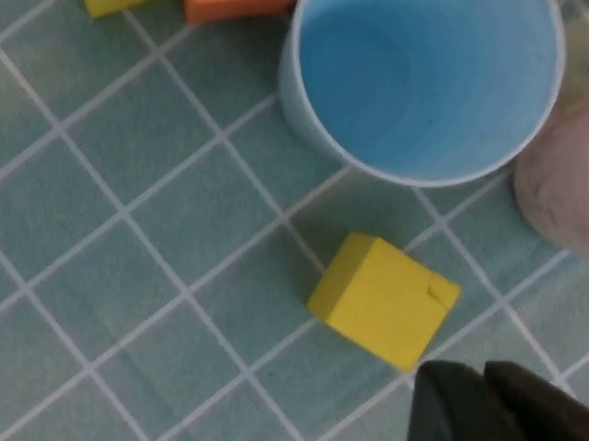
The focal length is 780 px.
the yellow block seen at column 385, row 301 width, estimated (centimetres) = 4.4
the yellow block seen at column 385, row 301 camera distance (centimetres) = 27.2
